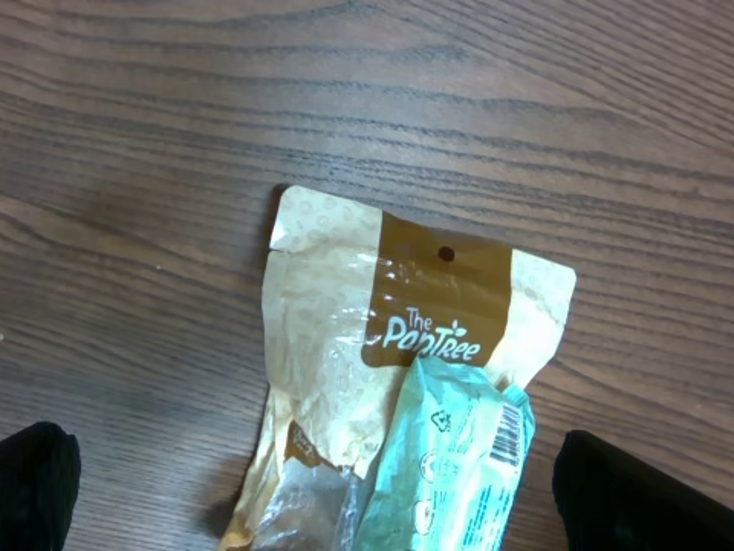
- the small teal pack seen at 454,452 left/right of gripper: Right
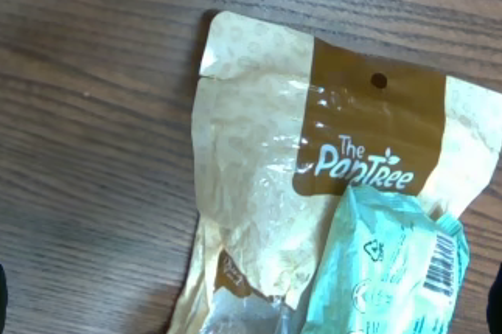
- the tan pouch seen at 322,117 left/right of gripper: Right
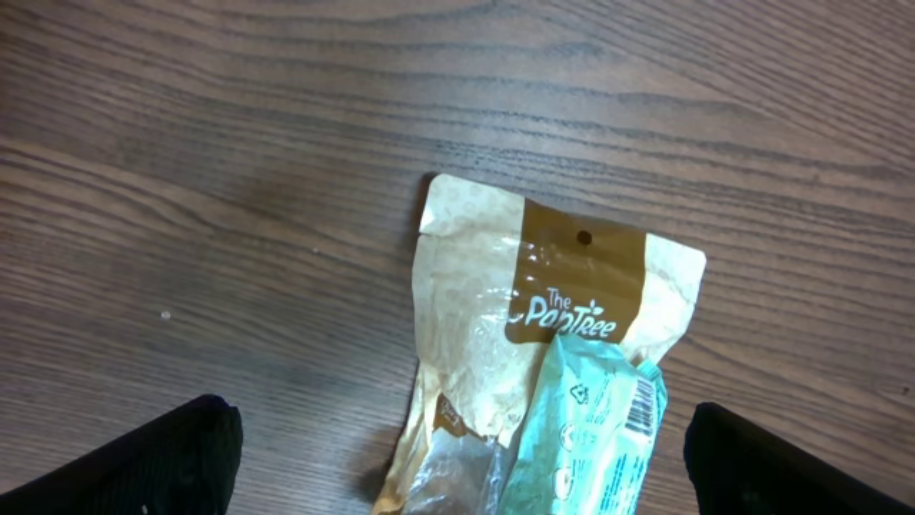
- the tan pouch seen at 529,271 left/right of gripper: Right
